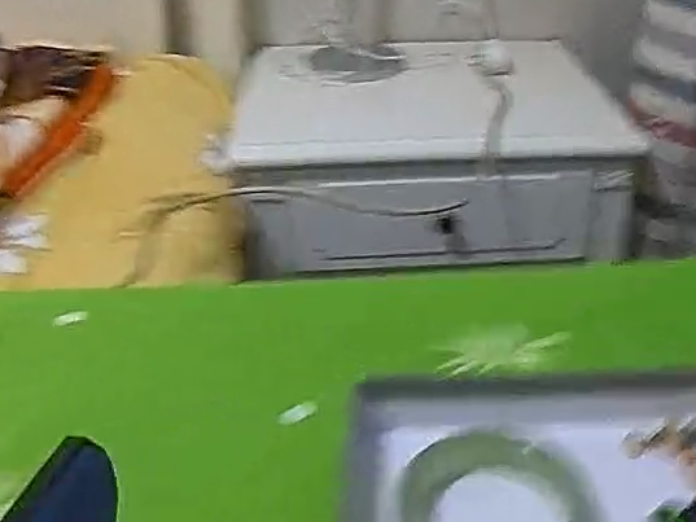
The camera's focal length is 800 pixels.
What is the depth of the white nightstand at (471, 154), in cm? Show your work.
Physical span ≈ 52.4 cm
Opposite edges: (230, 163), (646, 148)
Apparent span = √((646 − 230)² + (163 − 148)²) = 416 px
Depth = focal length × physical span ÷ apparent span = 800 × 52.4 ÷ 416 = 100.8 cm
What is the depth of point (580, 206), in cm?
104.5
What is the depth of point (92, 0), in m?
1.157
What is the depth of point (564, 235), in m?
1.062
